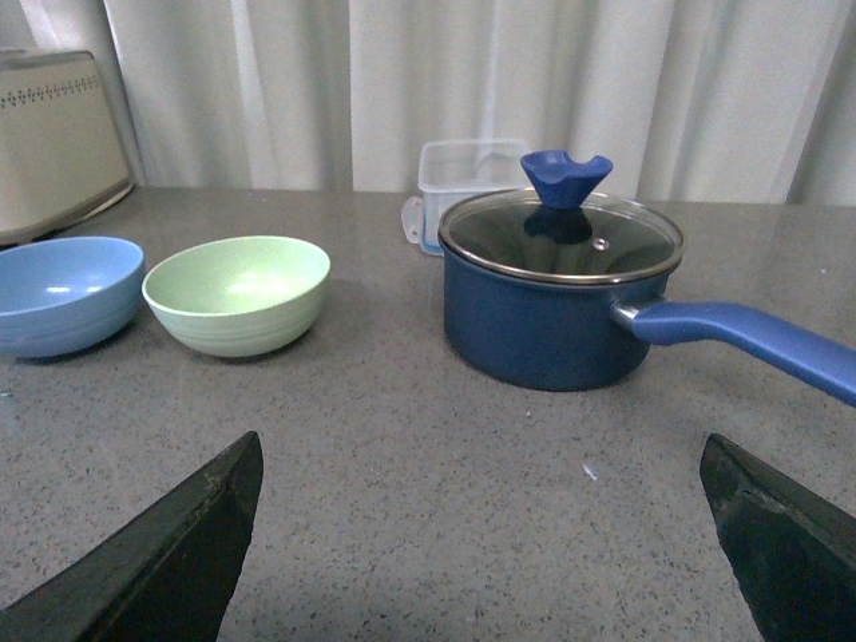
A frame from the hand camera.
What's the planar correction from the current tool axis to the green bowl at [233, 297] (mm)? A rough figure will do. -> 170 mm left / 129 mm down.
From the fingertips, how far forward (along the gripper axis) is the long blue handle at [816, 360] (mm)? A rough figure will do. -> 113 mm.
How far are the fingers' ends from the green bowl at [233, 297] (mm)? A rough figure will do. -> 381 mm.
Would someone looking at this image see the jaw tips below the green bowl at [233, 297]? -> Yes.
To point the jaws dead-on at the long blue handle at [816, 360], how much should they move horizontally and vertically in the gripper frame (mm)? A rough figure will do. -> 158 mm right / 56 mm down.
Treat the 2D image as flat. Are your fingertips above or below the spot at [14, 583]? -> Above.
